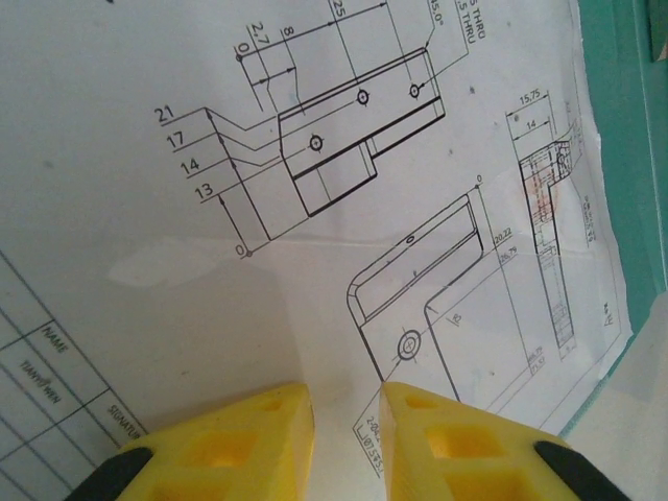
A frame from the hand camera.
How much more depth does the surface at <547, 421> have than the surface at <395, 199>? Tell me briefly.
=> Looks like 0.057 metres.
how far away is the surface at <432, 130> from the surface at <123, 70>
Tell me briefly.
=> 0.071 metres or so.
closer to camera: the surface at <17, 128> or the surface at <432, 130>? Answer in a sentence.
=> The surface at <17, 128> is the nearer one.
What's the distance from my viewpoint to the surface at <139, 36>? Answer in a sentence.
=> The depth is 0.067 metres.
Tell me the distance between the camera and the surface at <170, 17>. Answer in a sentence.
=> It's roughly 0.070 metres from the lens.
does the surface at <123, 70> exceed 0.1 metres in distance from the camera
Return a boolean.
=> False
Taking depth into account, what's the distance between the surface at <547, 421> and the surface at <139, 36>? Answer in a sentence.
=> That's roughly 0.179 metres.
